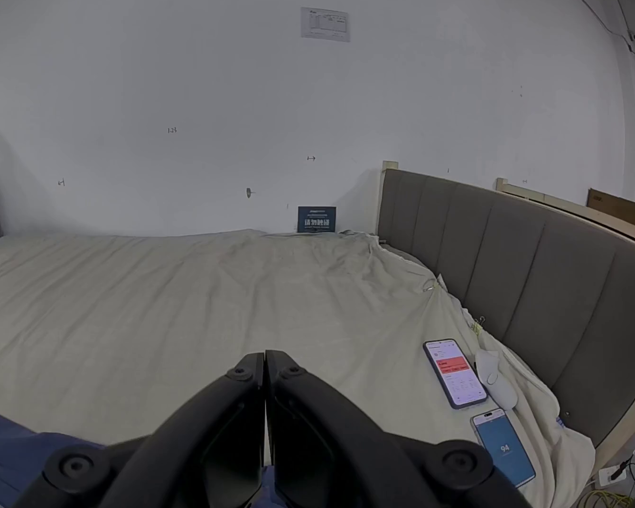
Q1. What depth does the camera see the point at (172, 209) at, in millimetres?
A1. ~1071 mm

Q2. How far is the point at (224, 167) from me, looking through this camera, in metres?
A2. ~1.062 m

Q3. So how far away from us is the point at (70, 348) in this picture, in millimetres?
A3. ~355 mm

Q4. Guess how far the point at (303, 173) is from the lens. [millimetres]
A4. ~1146 mm

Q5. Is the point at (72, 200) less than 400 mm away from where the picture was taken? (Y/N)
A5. N

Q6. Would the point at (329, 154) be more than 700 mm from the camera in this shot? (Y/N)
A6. Y

